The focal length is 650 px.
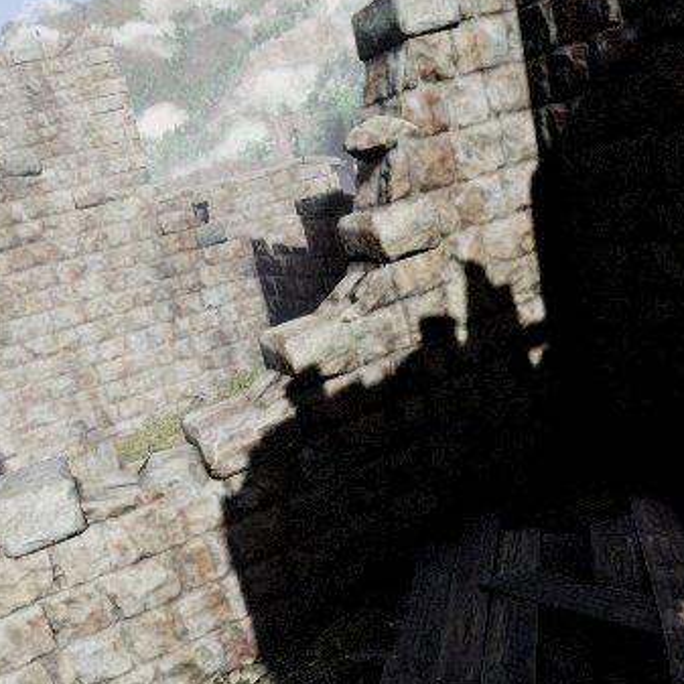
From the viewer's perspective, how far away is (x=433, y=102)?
6.51 m

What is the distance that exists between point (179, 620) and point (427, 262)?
13.6 feet

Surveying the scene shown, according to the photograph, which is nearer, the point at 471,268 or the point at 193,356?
the point at 471,268

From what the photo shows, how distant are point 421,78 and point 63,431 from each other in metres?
11.0

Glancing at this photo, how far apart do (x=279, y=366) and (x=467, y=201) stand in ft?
8.28

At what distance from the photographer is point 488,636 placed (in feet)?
17.3

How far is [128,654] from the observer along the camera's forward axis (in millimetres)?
5481

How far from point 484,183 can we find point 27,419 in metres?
10.9

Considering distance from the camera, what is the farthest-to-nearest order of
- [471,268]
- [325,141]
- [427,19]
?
[325,141] → [471,268] → [427,19]

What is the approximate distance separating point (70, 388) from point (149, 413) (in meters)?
1.87

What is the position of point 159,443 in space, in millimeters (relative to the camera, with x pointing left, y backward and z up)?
(3817, -13065, -2117)

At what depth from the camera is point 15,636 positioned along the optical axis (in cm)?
501

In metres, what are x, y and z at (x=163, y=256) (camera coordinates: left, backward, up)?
(4.08, -14.42, 1.93)

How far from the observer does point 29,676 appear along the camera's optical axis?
5.09 meters

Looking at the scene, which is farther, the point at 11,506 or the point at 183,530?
the point at 183,530

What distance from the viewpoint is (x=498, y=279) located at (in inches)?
279

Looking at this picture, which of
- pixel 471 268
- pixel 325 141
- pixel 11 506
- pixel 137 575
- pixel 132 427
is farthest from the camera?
pixel 325 141

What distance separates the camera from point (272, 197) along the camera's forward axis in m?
20.9

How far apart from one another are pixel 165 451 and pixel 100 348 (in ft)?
29.3

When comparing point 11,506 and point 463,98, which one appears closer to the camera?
point 11,506

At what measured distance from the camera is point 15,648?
5.02 metres

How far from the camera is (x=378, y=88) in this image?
670 centimetres

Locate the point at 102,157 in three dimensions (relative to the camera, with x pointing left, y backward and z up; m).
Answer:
(6.83, -17.92, 5.25)
